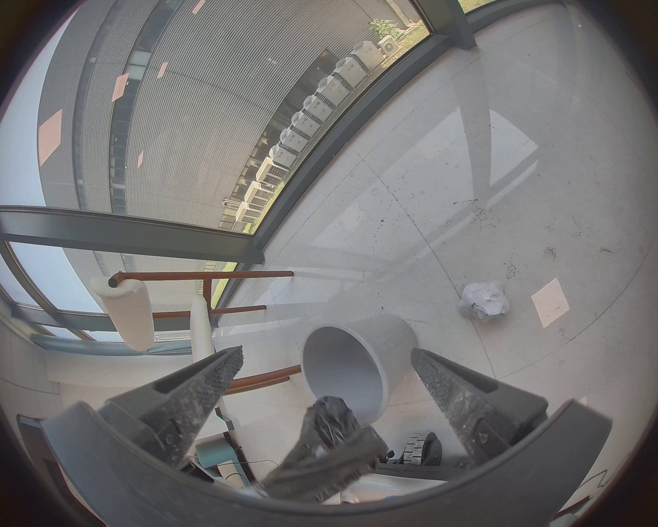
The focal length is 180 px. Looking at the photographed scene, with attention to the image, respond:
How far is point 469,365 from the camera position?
0.330 meters

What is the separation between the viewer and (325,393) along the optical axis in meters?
0.355

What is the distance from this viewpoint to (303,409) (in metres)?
0.748

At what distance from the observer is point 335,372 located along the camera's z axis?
402 millimetres
